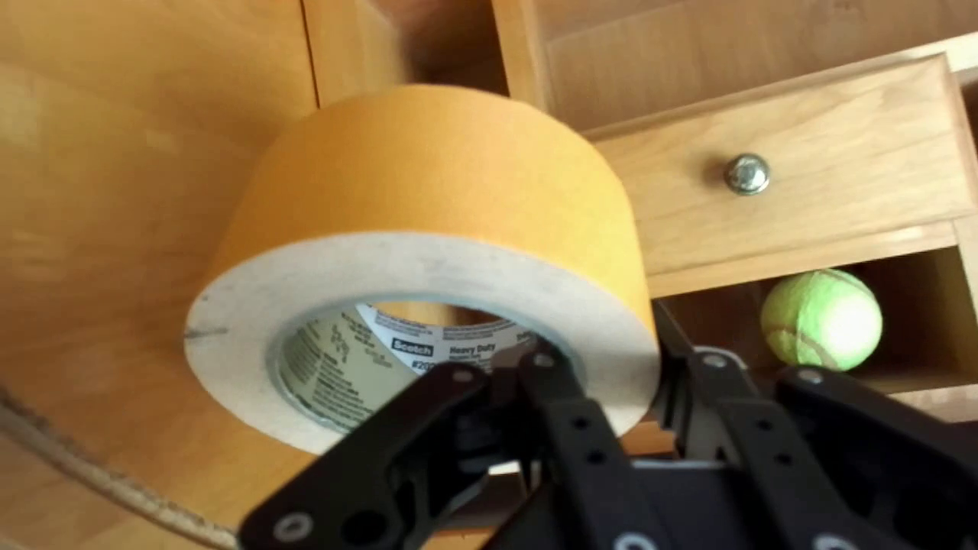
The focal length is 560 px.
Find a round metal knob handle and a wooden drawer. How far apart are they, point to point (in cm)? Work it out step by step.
Round metal knob handle: pixel (747, 173), depth ≈ 28.1 cm
Wooden drawer: pixel (856, 145), depth ≈ 27.9 cm
Offset across the image ≈ 5.5 cm
Depth offset = 28.1 − 27.9 = 0.2 cm
Straight-line distance = √(offset across the image² + depth offset²) = √(5.5² + 0.2²) = 5.5 cm
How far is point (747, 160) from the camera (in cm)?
28.1
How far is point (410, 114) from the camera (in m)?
0.124
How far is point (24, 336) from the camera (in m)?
0.143
